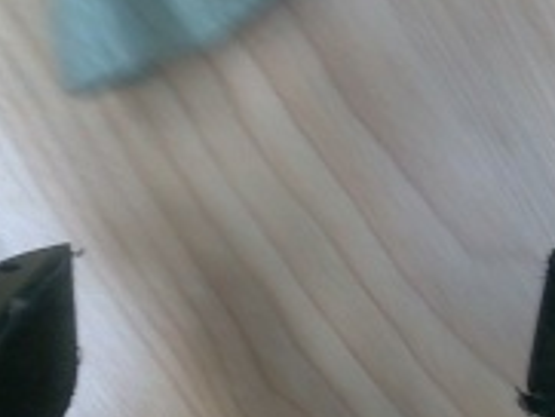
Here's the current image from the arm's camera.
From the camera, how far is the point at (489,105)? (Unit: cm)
15.4 cm
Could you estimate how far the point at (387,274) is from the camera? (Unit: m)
0.153 m
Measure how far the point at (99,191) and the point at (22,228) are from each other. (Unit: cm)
1.8 cm
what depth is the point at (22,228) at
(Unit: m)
0.139 m
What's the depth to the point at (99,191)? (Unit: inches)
5.6 in
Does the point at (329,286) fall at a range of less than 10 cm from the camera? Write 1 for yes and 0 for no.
0
